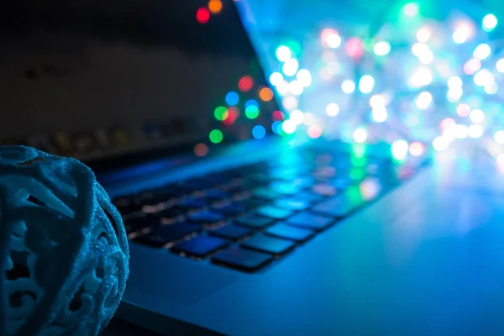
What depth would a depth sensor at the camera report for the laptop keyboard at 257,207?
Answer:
42.6 cm
